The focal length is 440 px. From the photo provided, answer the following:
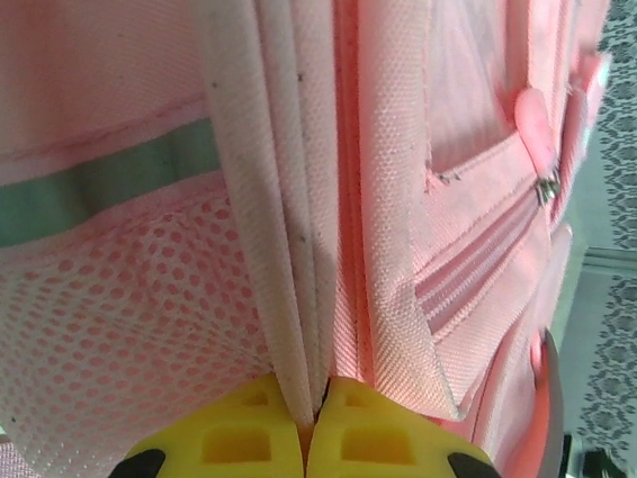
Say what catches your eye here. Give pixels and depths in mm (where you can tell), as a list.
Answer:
- bag [287,194]: 74 mm
- mesh side pocket [118,306]

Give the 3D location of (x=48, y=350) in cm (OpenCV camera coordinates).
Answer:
(-5.8, 2.4, 9.2)

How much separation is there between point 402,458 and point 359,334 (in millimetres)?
32

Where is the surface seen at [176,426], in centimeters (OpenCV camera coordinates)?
(-2.3, 3.0, 7.0)

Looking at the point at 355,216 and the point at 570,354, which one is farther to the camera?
the point at 570,354

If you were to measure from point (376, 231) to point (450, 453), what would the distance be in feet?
0.14

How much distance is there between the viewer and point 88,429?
0.09 m

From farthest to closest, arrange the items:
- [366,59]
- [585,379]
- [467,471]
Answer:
1. [585,379]
2. [366,59]
3. [467,471]

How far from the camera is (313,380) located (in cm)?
7.8

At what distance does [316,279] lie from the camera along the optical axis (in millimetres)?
80

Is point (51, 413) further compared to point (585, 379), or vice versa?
point (585, 379)

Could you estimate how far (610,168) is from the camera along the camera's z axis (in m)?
0.69

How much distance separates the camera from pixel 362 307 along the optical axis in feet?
0.32

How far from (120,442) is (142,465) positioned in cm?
4.4

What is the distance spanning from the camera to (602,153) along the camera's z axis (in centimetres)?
67.4

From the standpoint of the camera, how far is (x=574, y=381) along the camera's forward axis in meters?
0.79

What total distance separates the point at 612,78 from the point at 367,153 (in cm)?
62.9

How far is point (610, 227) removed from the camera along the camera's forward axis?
0.81 m
